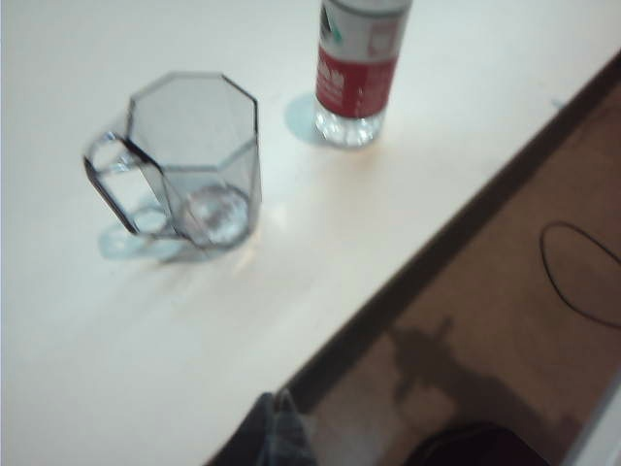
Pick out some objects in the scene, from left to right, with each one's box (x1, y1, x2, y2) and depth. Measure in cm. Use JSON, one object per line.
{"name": "clear glass mug", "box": [83, 73, 261, 250], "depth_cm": 31.2}
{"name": "plastic water bottle", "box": [314, 0, 411, 148], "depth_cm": 31.0}

